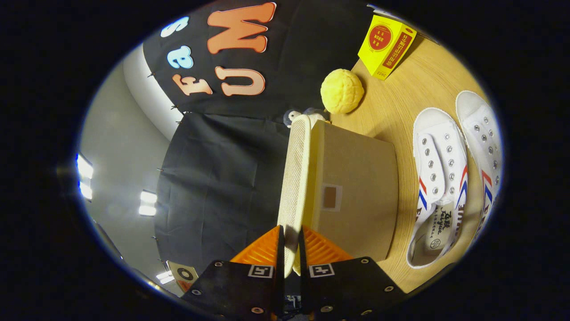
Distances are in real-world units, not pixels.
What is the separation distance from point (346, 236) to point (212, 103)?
136.5 centimetres

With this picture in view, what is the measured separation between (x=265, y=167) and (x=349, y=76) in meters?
1.005

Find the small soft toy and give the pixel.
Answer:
(294, 117)

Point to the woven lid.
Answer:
(294,178)

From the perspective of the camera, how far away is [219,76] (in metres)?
0.680

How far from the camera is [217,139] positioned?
1.225 meters

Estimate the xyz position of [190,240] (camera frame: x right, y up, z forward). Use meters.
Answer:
(-0.839, -0.726, 0.875)

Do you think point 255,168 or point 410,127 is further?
point 255,168

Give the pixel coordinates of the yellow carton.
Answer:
[387,44]

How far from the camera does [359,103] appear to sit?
37.0cm

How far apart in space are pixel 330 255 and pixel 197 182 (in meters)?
1.291

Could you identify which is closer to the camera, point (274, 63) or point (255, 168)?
point (274, 63)

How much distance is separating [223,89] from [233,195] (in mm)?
930

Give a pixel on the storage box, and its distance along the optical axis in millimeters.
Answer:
(356,196), 172 millimeters

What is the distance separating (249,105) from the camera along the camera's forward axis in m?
1.027

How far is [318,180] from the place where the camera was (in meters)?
0.166

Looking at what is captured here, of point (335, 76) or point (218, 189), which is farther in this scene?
point (218, 189)

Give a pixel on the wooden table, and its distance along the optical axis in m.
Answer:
(401,107), 0.195 m

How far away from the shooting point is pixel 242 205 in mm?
1073

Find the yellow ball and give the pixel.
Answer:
(342,90)

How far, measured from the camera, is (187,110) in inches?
47.84

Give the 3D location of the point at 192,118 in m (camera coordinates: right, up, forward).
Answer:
(-1.047, 0.591, 1.255)

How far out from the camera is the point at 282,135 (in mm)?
1235
